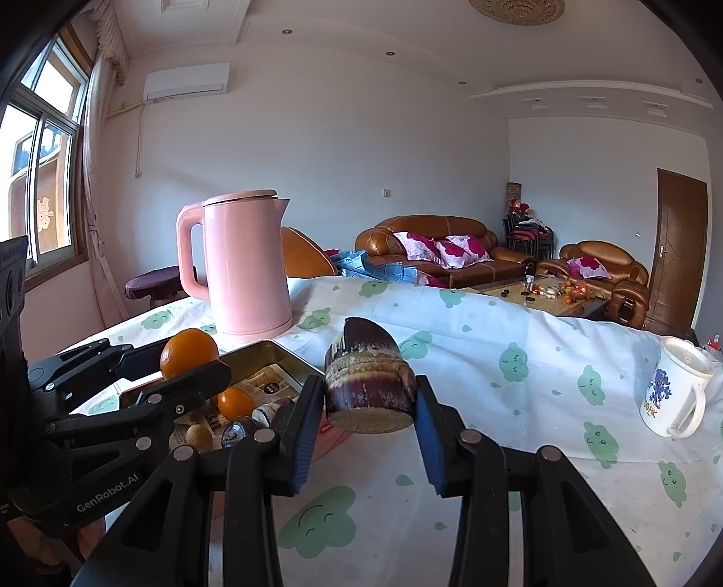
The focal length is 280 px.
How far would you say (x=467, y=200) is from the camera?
135.30 inches

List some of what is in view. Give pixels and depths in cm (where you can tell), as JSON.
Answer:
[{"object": "tin", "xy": [267, 357], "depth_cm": 32.1}, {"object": "white mug", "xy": [676, 393]}]

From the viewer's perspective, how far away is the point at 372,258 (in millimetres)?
2420

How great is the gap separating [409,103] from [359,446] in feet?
11.645

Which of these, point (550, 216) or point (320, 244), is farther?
point (550, 216)

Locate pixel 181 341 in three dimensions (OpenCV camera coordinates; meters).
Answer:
(-0.100, 0.017, 0.128)

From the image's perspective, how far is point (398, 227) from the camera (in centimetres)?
273.2

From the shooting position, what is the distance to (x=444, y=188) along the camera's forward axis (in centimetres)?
319.3

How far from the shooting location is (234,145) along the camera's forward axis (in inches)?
76.03

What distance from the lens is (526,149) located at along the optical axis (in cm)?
334.0

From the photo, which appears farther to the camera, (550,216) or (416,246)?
(550,216)

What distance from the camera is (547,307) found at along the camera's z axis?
1402 mm

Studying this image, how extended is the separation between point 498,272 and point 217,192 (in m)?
2.780

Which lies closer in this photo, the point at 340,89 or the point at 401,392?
the point at 401,392

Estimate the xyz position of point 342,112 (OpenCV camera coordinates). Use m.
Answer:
(-0.224, -2.026, 2.294)

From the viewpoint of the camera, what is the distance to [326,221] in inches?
102.61

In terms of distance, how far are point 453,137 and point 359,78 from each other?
4.953 feet

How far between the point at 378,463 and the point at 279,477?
165 millimetres
